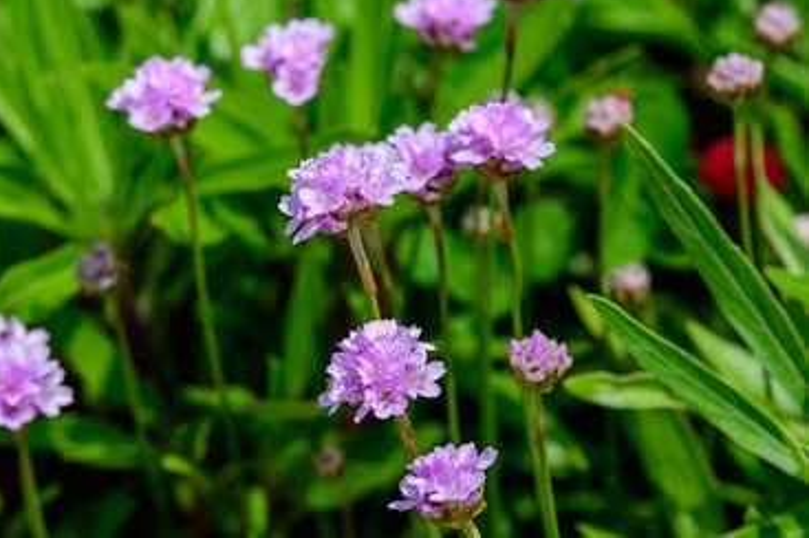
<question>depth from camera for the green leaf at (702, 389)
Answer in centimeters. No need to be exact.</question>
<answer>34 centimetres</answer>
